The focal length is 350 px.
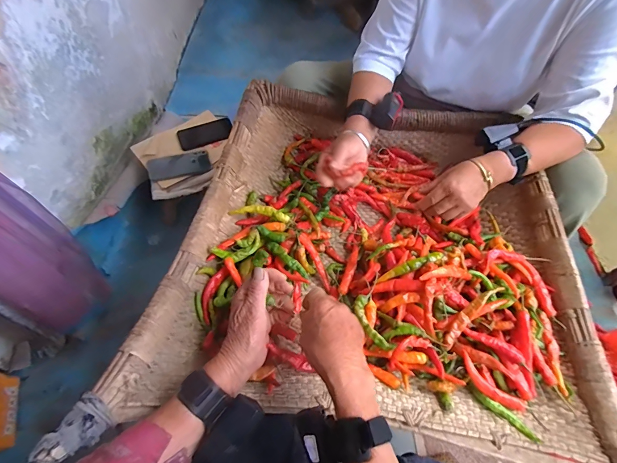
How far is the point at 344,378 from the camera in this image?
35.1 centimetres

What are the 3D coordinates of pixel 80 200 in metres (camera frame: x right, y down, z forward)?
(-0.566, -0.076, 0.862)

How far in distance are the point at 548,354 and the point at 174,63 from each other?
1.582m

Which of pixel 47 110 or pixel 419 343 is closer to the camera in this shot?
pixel 419 343

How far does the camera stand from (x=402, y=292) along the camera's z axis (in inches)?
19.86

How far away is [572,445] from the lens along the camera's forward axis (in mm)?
457

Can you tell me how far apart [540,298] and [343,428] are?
393mm

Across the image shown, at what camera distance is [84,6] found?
2.821ft

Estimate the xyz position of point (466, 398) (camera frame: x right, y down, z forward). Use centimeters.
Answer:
(22.4, 23.6, 49.1)

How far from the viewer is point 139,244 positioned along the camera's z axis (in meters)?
1.009

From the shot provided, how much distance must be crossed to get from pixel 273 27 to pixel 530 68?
1446 millimetres

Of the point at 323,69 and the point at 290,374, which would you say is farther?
the point at 323,69

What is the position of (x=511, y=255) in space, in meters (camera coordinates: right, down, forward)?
(0.331, 0.039, 0.565)

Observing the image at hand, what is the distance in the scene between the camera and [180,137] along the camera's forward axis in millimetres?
1010

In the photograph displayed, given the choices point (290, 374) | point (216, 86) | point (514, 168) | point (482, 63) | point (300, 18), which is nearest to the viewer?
point (290, 374)

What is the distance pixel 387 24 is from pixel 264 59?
107.7 cm

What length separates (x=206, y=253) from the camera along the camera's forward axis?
20.71 inches

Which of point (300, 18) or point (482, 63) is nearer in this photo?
point (482, 63)

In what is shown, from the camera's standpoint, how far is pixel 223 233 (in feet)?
1.878

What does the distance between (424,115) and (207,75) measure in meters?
1.141

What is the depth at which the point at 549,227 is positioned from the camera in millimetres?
590

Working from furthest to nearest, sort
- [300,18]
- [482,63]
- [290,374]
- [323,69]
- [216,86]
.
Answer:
1. [300,18]
2. [216,86]
3. [323,69]
4. [482,63]
5. [290,374]

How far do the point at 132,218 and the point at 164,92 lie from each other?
0.603 meters
